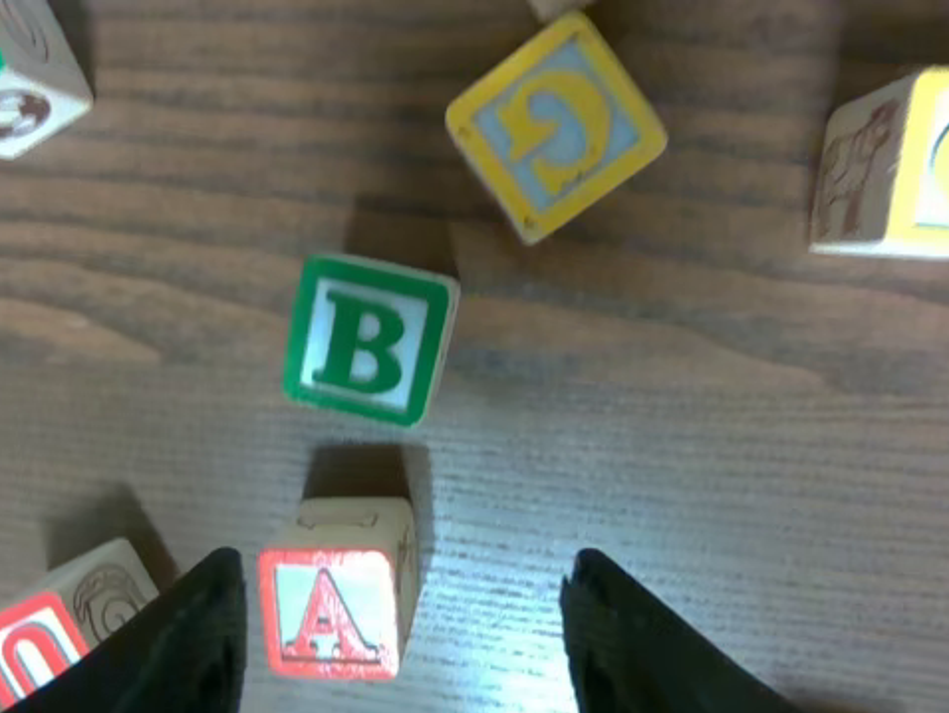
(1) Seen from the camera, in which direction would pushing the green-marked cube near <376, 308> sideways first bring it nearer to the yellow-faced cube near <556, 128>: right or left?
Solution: right
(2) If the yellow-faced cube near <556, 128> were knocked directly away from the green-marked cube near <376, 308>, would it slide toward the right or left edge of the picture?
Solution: right
